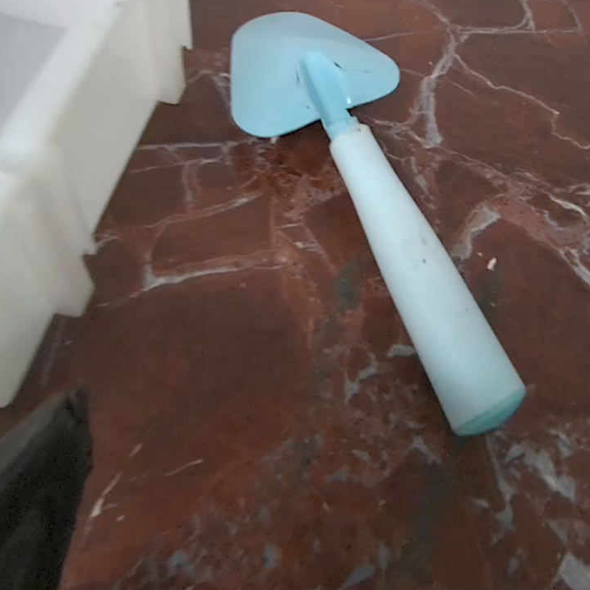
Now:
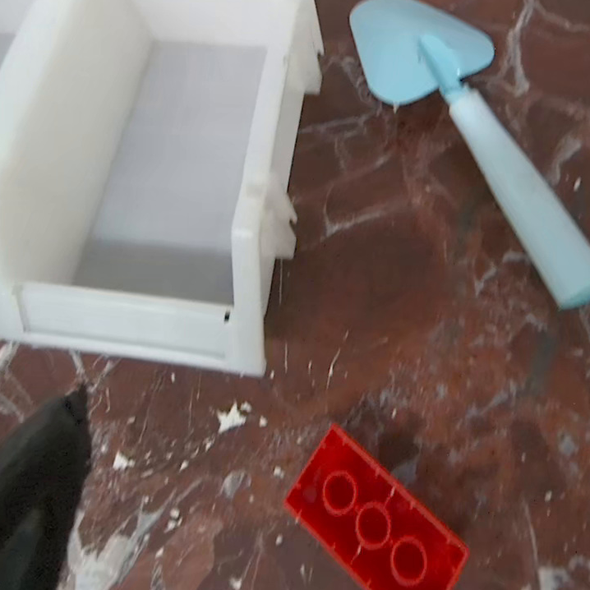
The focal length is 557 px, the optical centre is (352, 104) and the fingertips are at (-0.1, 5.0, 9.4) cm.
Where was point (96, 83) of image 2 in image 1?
out of view
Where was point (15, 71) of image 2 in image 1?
out of view
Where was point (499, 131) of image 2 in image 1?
[390, 179]
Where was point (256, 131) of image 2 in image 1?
[43, 83]
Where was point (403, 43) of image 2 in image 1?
[285, 58]
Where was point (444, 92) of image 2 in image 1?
[327, 122]
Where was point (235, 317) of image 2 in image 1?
out of view
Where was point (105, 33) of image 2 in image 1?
out of view
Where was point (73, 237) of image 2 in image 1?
out of view
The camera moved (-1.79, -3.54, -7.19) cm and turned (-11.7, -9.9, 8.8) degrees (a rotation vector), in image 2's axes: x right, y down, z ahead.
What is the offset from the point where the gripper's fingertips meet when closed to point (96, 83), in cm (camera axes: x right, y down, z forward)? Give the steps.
Same point in image 1: out of view, so can't triangulate
Depth ≈ 28.5 cm
Right of the camera = (x - centre x) · depth / focal length = (96 - 352) · 28.5 / 557 = -13.1 cm
Down from the camera = (y - centre y) · depth / focal length = (83 - 104) · 28.5 / 557 = -1.1 cm
From the fingertips = (right, down, depth) - fingertips = (-13.1, -1.1, 28.5) - (-0.1, 5.0, 9.4) = (-13.0, -6.1, 19.1) cm
Between the fingers? no
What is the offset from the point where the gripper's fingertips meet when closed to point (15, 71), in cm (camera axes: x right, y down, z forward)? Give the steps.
Same point in image 1: out of view, so can't triangulate
Depth ≈ 24.7 cm
Right of the camera = (x - centre x) · depth / focal length = (15 - 352) · 24.7 / 557 = -14.9 cm
Down from the camera = (y - centre y) · depth / focal length = (71 - 104) · 24.7 / 557 = -1.5 cm
From the fingertips = (right, down, depth) - fingertips = (-14.9, -1.5, 24.7) - (-0.1, 5.0, 9.4) = (-14.8, -6.5, 15.3) cm
Between the fingers? no
